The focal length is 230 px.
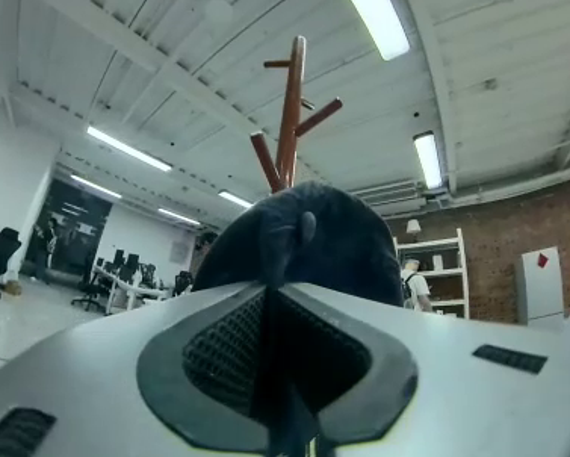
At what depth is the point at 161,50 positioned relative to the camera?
1.362 m

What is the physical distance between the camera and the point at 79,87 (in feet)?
5.435

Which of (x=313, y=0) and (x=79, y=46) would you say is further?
(x=79, y=46)

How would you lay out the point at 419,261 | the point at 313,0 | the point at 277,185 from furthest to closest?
the point at 419,261 > the point at 313,0 > the point at 277,185

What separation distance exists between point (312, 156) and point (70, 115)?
3.510 m

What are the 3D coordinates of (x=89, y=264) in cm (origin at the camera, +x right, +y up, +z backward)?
(-390.2, -92.8, -377.0)

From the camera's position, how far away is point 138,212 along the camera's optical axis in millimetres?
4014

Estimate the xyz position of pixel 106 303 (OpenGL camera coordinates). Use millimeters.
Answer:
(-3458, -1672, -3801)

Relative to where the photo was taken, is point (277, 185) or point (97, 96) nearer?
point (277, 185)

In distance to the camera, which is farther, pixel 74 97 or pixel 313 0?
pixel 74 97

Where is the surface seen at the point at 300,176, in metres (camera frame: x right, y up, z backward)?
(0.217, 0.717, -3.093)

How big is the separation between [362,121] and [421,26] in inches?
46.82

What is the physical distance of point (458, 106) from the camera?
5.596ft

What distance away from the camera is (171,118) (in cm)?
220.8

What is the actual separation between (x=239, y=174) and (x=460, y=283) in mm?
3628

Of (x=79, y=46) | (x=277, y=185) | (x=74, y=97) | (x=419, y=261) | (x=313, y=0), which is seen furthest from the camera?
(x=419, y=261)

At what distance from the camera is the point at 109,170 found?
3624 mm

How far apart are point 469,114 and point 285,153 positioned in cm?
256.1

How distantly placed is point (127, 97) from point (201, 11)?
143.7 centimetres

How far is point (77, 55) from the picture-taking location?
1.256 m

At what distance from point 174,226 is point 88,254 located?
1966 millimetres

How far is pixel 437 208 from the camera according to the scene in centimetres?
331.2

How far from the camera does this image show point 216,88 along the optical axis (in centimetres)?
180.8
